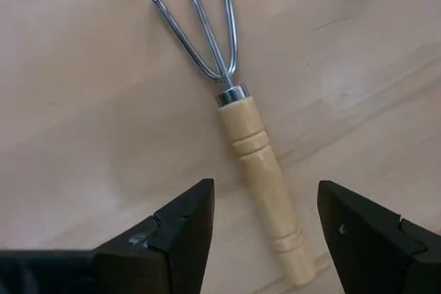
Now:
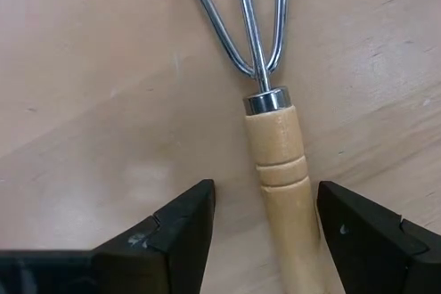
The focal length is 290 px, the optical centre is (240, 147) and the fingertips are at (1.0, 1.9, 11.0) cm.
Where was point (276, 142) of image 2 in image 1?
[243, 123]
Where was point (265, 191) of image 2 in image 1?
[240, 161]
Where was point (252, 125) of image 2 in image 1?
[223, 113]
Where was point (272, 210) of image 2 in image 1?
[248, 175]
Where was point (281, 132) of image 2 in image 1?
[246, 115]
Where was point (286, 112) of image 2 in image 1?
[246, 101]
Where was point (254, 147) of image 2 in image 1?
[227, 129]
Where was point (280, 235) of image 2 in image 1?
[256, 195]
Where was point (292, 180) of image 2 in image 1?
[258, 147]
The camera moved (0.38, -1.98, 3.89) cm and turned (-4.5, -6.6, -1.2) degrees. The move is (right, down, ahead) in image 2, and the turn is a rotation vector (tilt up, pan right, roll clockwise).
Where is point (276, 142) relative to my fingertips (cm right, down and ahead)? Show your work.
In image 1: (243, 123)
Lens distortion: small
Without the rotation = (243, 123) rotated by (4.5, 6.6, 1.2) degrees = (278, 100)
Disparity in y = 100 - 142 = -42 px
Pixels from centre = 100 - 147 = -47 px
Depth = (focal length * move down - pixels from centre * move ahead) / disparity = (290 * (-1.98) - (-47) * 3.89) / (-42) = (-574.2 - (-182.83)) / (-42) = -391.37 / (-42) = 9.3 cm
Right of the camera = (x - centre x) * depth / focal length = (276 - 240) * 9.3 / 290 = 1.2 cm
Down from the camera = (y - centre y) * depth / focal length = (142 - 147) * 9.3 / 290 = -0.2 cm
Offset = (right, down, depth) - fingertips = (1.2, -0.2, 9.3) - (1.0, 1.9, 11.0) = (0.2, -2.1, -1.7) cm
Would the fingertips close on that exact spot? no
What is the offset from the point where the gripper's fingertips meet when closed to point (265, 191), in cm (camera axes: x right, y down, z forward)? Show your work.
In image 1: (240, 161)
Lens distortion: small
Without the rotation = (240, 161) rotated by (4.5, 6.6, 1.2) degrees = (274, 139)
Disparity in y = 139 - 191 = -52 px
Pixels from centre = 139 - 147 = -8 px
Depth = (focal length * move down - pixels from centre * move ahead) / disparity = (290 * (-1.98) - (-8) * 3.89) / (-52) = (-574.2 - (-31.12)) / (-52) = -543.08 / (-52) = 10.4 cm
Right of the camera = (x - centre x) * depth / focal length = (265 - 240) * 10.4 / 290 = 0.9 cm
Down from the camera = (y - centre y) * depth / focal length = (191 - 147) * 10.4 / 290 = 1.6 cm
Offset = (right, down, depth) - fingertips = (0.9, 1.6, 10.4) - (1.0, 1.9, 11.0) = (-0.1, -0.3, -0.6) cm
Would the fingertips close on that exact spot? yes
